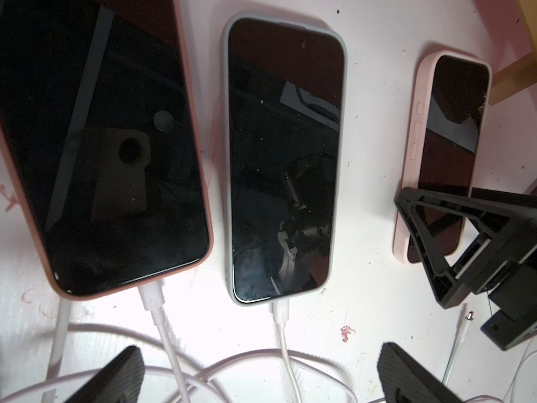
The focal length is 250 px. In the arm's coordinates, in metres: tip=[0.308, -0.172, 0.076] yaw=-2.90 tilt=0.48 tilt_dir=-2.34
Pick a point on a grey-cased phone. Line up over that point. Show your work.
Grey-cased phone: pixel (283, 160)
Where the gripper would land: (219, 279)
Offset right in the image ~ 0.040 m
Offset up in the image ~ 0.067 m
Image right, in the arm's axes = (cos(yaw), sin(yaw)) = (cos(-2.90), sin(-2.90)) = (-0.971, -0.239)
Image up, in the arm's axes = (-sin(yaw), cos(yaw)) = (0.239, -0.971)
Move = offset right * image right + offset up * image up = 0.040 * (-0.971, -0.239) + 0.067 * (0.239, -0.971) = (-0.023, -0.075) m
New position = tip + move = (0.308, -0.172) + (-0.023, -0.075) = (0.285, -0.247) m
Length of the move = sqrt((-0.023)**2 + (-0.075)**2) = 0.078 m
Lined up before moving (within 0.02 m)? 0.078 >= 0.02, so no
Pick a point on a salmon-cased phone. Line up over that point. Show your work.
Salmon-cased phone: pixel (83, 149)
Where the gripper would land: (219, 279)
Offset right in the image ~ -0.058 m
Offset up in the image ~ 0.073 m
Image right, in the arm's axes = (cos(yaw), sin(yaw)) = (cos(-2.90), sin(-2.90)) = (-0.971, -0.239)
Image up, in the arm's axes = (-sin(yaw), cos(yaw)) = (0.239, -0.971)
Move = offset right * image right + offset up * image up = -0.058 * (-0.971, -0.239) + 0.073 * (0.239, -0.971) = (0.074, -0.057) m
New position = tip + move = (0.308, -0.172) + (0.074, -0.057) = (0.382, -0.229) m
Length of the move = sqrt(0.074**2 + (-0.057)**2) = 0.093 m
Lined up before moving (within 0.02 m)? 0.093 >= 0.02, so no
